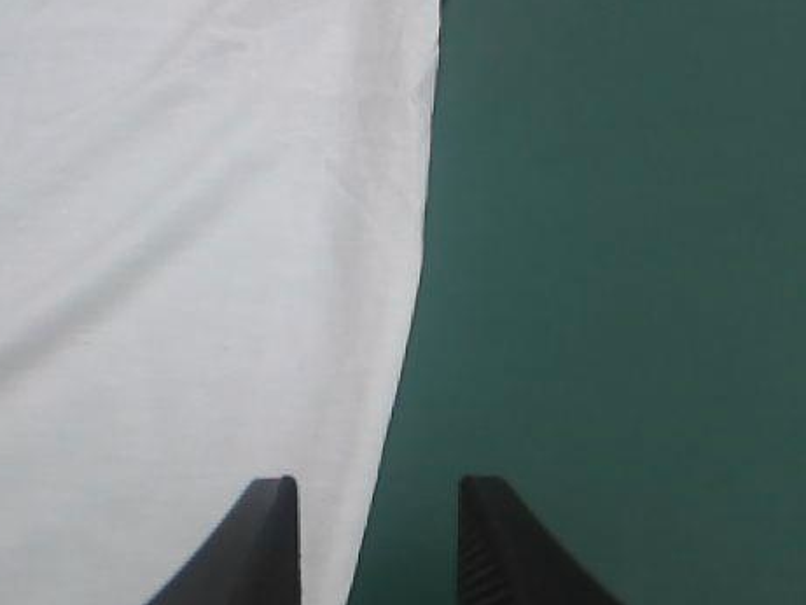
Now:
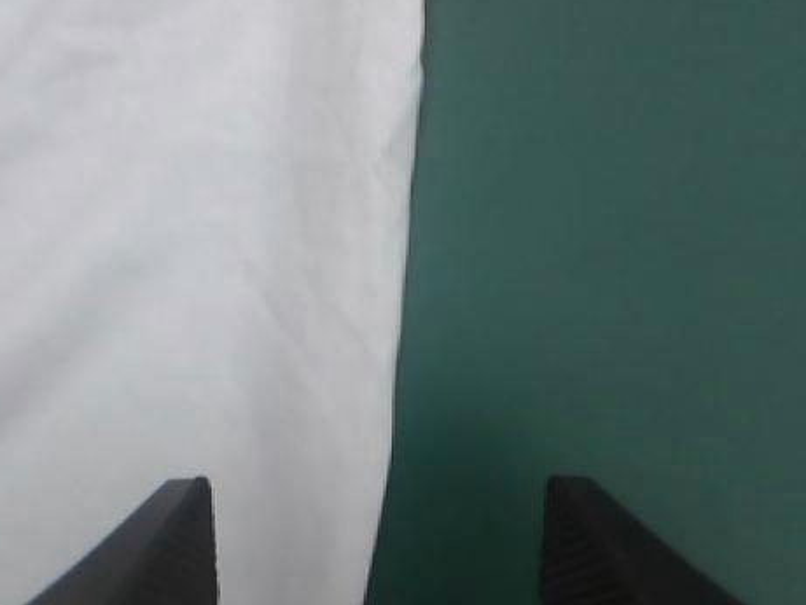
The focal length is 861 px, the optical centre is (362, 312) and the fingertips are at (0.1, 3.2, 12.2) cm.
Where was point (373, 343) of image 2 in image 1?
[411, 198]
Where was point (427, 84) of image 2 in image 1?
[442, 56]
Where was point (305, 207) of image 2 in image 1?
[365, 124]
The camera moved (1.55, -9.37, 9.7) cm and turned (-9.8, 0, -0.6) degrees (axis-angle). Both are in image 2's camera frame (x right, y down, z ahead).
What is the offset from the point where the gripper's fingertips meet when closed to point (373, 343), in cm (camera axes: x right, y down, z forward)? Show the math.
Match in image 1: (411, 198)
Lens distortion: small
Corrected for the turn = (411, 198) rotated by (9.8, 0, 0.6) degrees = (415, 44)
Disparity in y = 44 - 343 = -299 px
Pixels from centre = 44 - 312 = -268 px
Depth = (focal length * move down - pixels from centre * move ahead) / disparity = (861 * (-9.37) - (-268) * 9.7) / (-299) = (-8067.57 - (-2599.6)) / (-299) = -5467.97 / (-299) = 18.3 cm
Right of the camera = (x - centre x) * depth / focal length = (373 - 362) * 18.3 / 861 = 0.2 cm
Down from the camera = (y - centre y) * depth / focal length = (343 - 312) * 18.3 / 861 = 0.7 cm
From the fingertips = (right, down, depth) - fingertips = (0.2, 0.7, 18.3) - (0.1, 3.2, 12.2) = (0.1, -2.5, 6.1) cm
Is that point where the fingertips would close? no
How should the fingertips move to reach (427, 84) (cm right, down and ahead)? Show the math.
Match in image 1: (442, 56)
Lens distortion: small
Corrected for the turn = (442, 56) rotated by (9.8, 0, 0.6) degrees = (451, -114)
Disparity in y = -114 - 84 = -198 px
Pixels from centre = -114 - 312 = -426 px
Depth = (focal length * move down - pixels from centre * move ahead) / disparity = (861 * (-9.37) - (-426) * 9.7) / (-198) = (-8067.57 - (-4132.2)) / (-198) = -3935.37 / (-198) = 19.9 cm
Right of the camera = (x - centre x) * depth / focal length = (427 - 362) * 19.9 / 861 = 1.5 cm
Down from the camera = (y - centre y) * depth / focal length = (84 - 312) * 19.9 / 861 = -5.3 cm
From the fingertips = (right, down, depth) - fingertips = (1.5, -5.3, 19.9) - (0.1, 3.2, 12.2) = (1.4, -8.5, 7.7) cm
Is that point where the fingertips would close? no
